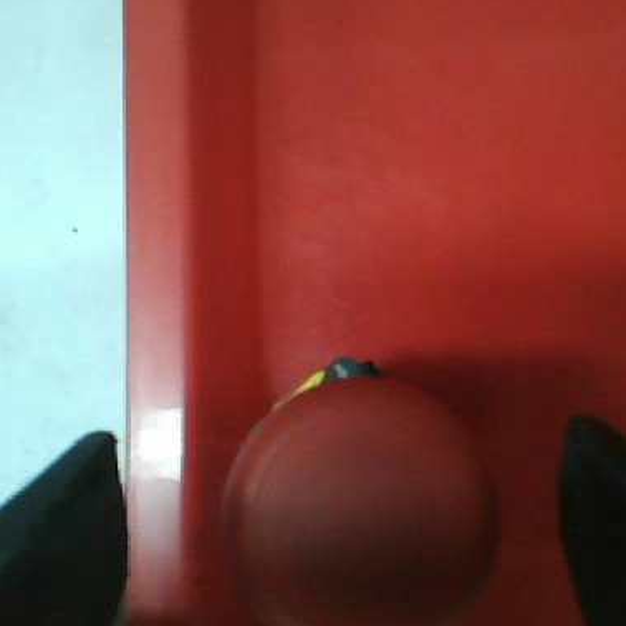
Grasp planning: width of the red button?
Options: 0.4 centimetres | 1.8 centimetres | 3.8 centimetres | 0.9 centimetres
3.8 centimetres
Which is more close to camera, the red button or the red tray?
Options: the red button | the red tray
the red button
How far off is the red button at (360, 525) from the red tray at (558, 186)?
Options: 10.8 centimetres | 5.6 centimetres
10.8 centimetres
